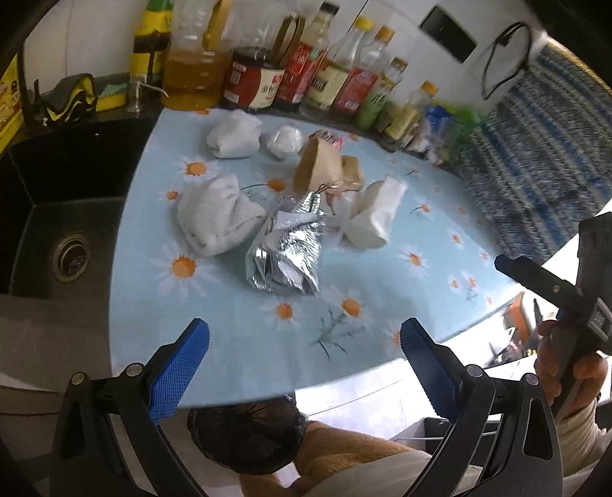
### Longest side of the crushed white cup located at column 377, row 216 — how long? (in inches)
3.6

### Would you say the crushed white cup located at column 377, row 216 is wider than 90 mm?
No.

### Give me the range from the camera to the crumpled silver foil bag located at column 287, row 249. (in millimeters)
183

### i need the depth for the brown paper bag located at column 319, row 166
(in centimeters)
24.4

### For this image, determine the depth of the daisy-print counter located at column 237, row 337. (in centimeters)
19.0

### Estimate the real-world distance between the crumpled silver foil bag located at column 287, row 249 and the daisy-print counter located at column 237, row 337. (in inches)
3.5

